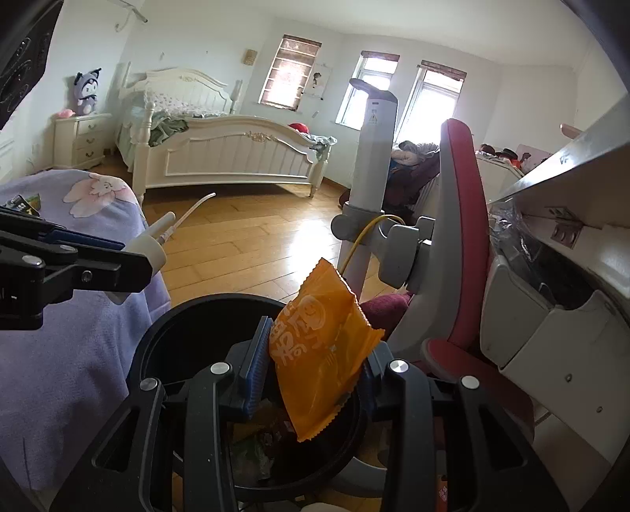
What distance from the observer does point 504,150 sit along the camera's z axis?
4.809 feet

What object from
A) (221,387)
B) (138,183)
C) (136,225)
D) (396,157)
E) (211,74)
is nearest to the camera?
(221,387)

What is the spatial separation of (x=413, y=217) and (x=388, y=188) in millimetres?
625

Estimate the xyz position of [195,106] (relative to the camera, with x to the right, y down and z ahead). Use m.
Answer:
(-1.547, -2.130, 2.531)

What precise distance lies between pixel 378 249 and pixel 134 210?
0.359m

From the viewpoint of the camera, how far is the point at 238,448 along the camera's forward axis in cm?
33.4

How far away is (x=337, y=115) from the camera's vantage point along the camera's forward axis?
310.3cm

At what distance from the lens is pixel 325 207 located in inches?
93.89

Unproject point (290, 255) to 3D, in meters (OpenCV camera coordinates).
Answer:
(-0.106, -0.043, 1.376)

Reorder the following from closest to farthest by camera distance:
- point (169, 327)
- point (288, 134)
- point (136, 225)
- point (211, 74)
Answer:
point (136, 225), point (169, 327), point (288, 134), point (211, 74)

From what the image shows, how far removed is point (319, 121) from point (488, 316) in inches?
151.83

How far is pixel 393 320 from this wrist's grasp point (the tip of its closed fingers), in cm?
32.6

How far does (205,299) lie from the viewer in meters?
0.299

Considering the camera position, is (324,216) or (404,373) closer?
(404,373)

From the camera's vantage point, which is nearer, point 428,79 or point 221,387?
point 221,387

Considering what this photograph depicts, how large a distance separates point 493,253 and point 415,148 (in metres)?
2.217

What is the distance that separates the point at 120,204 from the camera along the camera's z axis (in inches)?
8.89

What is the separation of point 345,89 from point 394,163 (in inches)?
70.53

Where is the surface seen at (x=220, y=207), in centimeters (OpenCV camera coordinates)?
(-63.7, -39.6, 163.2)

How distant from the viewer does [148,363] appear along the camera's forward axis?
0.199 meters

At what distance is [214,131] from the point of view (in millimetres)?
1378

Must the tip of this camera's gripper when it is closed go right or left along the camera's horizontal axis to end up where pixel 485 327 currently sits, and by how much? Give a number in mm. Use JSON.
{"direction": "right", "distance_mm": 104}

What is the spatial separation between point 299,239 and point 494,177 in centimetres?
150.7

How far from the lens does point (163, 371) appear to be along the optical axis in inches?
9.19

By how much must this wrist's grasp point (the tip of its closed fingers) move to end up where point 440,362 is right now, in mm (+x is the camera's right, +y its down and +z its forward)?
(126, 60, 66)

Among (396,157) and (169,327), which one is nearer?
(169,327)

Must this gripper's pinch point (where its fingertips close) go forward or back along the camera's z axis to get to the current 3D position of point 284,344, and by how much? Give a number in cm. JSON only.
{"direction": "back", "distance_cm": 2.9}
